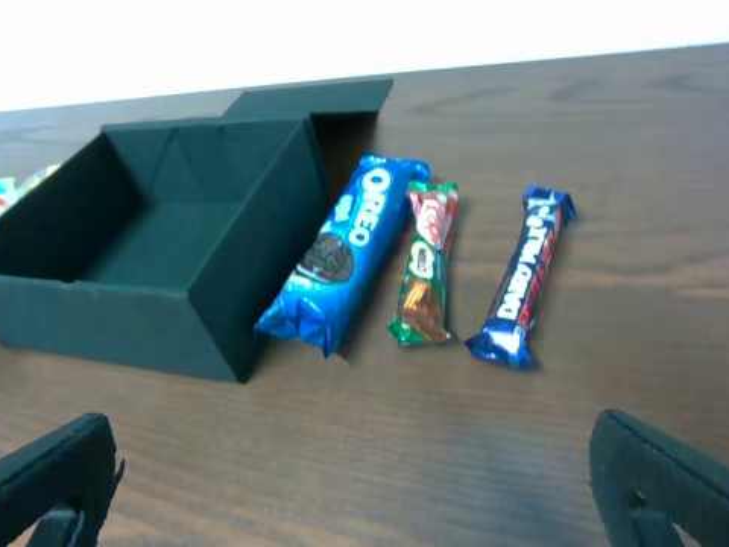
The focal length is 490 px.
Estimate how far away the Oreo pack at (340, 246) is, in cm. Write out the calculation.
Physical size: about 4.1 cm
Opposite edges: (319, 233), (376, 268)
Apparent size = sqrt((376 - 319)^2 + (268 - 233)^2) = 67 px
Depth = focal length * physical size / apparent size = 490 * 4.1 / 67 = 30.0 cm
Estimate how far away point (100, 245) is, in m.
0.422
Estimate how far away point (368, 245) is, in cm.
30.5
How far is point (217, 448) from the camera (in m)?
0.265
